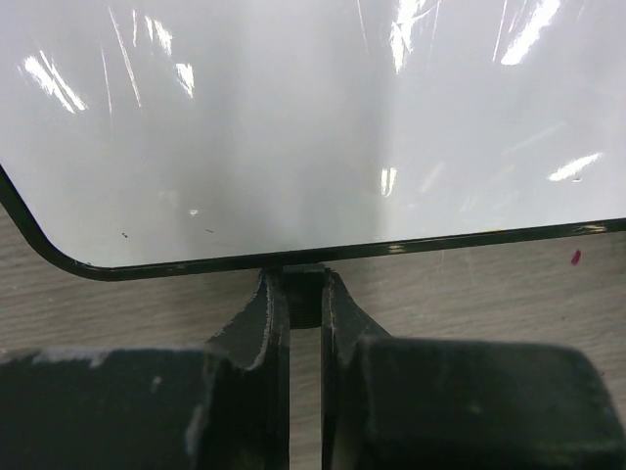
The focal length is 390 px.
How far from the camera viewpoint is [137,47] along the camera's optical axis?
3.39 inches

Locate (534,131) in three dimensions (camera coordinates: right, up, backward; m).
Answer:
(0.063, 0.030, -0.109)

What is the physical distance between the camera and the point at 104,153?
0.328 feet

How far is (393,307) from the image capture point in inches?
6.16

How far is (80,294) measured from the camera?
0.15 metres

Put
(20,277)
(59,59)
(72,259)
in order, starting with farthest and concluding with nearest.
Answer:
(20,277) → (72,259) → (59,59)

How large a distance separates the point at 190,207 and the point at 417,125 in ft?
0.22

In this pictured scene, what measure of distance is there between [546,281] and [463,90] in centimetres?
10.2

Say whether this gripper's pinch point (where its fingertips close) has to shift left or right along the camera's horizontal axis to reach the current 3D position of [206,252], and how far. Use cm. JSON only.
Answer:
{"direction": "left", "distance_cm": 3.1}

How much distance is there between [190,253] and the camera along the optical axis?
12.2 cm

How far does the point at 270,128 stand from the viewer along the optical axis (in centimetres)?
10.0

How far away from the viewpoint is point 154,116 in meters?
0.10

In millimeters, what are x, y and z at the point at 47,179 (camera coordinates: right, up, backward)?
(-72, 16, -103)

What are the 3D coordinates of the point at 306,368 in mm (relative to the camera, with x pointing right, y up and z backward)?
(-3, -53, -154)

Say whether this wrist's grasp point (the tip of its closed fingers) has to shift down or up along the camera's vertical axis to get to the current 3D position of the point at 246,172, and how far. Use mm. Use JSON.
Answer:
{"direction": "up", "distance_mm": 36}

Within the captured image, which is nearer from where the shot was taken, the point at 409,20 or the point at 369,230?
the point at 409,20

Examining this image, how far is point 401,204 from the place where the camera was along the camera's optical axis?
0.12 metres

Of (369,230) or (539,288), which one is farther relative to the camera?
(539,288)

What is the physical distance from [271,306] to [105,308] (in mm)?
82

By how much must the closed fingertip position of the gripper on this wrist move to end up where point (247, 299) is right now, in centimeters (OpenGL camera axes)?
(-2.3, -0.6, -0.3)

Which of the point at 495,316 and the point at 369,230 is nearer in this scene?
the point at 369,230

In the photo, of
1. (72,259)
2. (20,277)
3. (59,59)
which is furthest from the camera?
(20,277)

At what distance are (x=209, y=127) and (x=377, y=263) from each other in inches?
3.40

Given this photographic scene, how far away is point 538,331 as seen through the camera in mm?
161

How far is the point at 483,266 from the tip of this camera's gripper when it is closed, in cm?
7.4

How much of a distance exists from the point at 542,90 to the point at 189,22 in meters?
0.09

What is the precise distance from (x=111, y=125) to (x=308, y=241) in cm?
6.3
